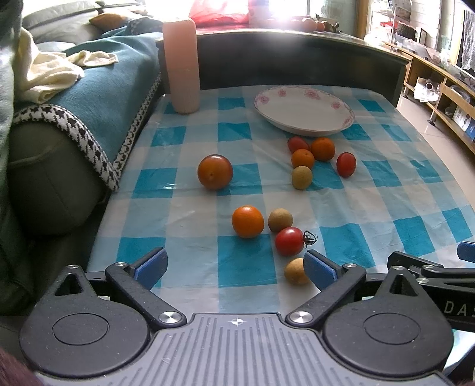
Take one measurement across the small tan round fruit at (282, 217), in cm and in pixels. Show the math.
Real span ≈ 2.7 cm
Opposite edges: (268, 224), (291, 214)
Apparent span = √((291 − 268)² + (224 − 214)²) = 25 px
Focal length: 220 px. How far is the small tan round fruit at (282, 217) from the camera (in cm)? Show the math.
Distance from the camera = focal length × real span ÷ apparent span = 220 × 2.7 ÷ 25 = 23.8 cm
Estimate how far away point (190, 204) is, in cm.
26.2
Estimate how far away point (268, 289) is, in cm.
19.5
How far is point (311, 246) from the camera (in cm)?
22.0
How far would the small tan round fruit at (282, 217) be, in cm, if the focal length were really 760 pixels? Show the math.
Distance from the camera = focal length × real span ÷ apparent span = 760 × 2.7 ÷ 25 = 82.1 cm
